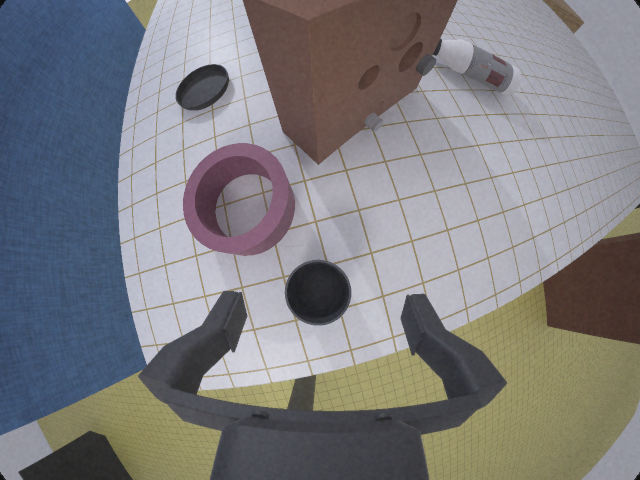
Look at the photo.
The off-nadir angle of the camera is 7 deg.
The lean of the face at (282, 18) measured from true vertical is 0 deg.
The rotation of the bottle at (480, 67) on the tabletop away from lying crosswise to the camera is 15 deg.
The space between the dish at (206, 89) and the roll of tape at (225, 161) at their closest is 10.5 cm.
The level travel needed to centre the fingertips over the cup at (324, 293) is 0.5 cm.
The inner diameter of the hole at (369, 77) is 2.7 cm.
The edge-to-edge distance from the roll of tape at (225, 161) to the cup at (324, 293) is 3.6 cm.
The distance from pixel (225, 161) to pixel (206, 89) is 16.2 cm.
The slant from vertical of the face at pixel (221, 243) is 90 deg.
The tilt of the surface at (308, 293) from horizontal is 0 deg.
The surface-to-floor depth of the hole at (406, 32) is 0.4 cm.
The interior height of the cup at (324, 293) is 6.1 cm.
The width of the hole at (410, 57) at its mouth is 3.9 cm.
